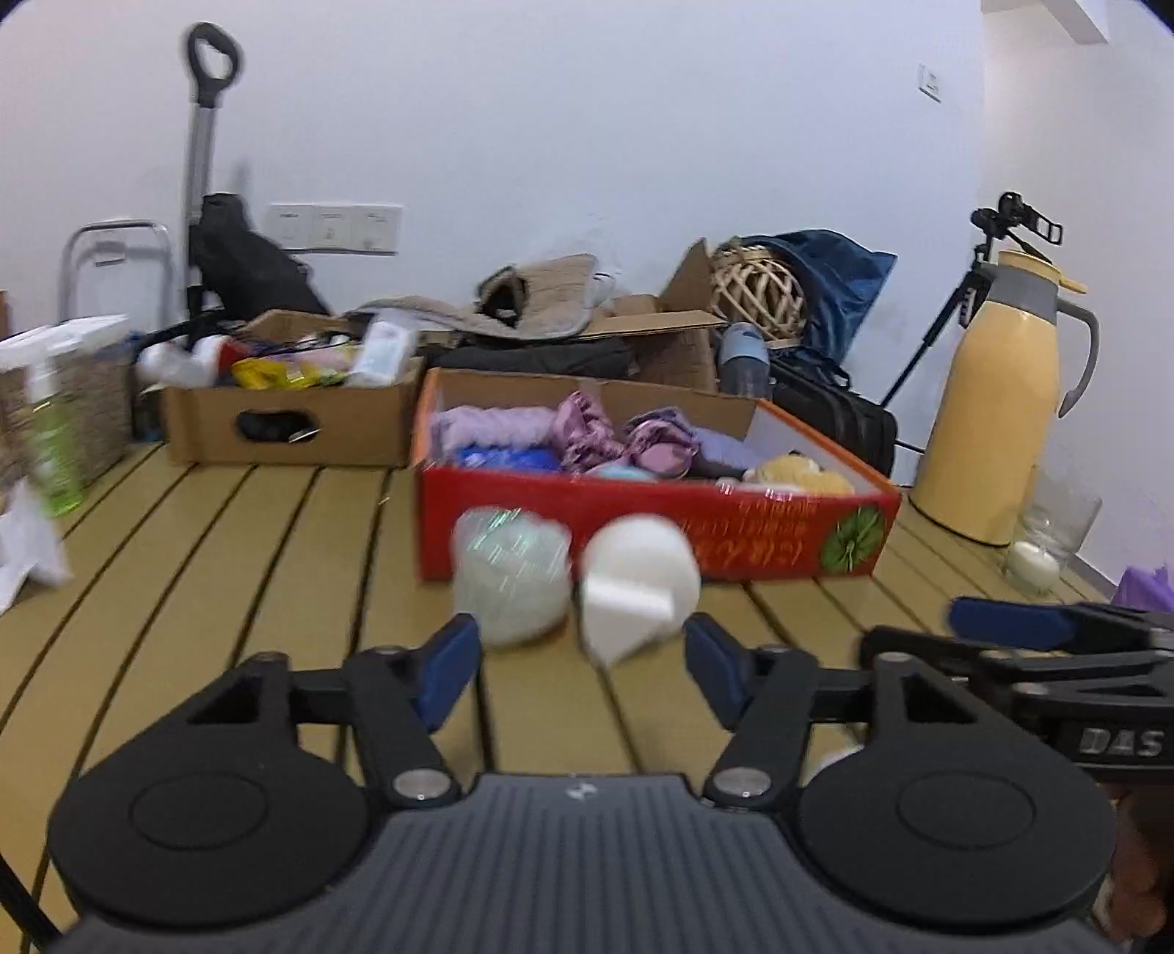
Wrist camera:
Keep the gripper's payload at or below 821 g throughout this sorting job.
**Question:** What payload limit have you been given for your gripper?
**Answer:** 821 g

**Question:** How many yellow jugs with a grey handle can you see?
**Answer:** There is one yellow jug with a grey handle.

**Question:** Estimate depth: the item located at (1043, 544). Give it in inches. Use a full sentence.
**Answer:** As far as I can tell, the item located at (1043, 544) is 14.6 inches from the camera.

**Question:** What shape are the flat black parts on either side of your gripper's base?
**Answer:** Round discs

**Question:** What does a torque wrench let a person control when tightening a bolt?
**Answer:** It lets them control how much turning force is applied to the bolt.

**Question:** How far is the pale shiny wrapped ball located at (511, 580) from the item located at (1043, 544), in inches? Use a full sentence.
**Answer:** Measured in 3D, the distance from the pale shiny wrapped ball located at (511, 580) to the item located at (1043, 544) is 18.7 inches.

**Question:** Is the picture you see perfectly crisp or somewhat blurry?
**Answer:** Somewhat blurry

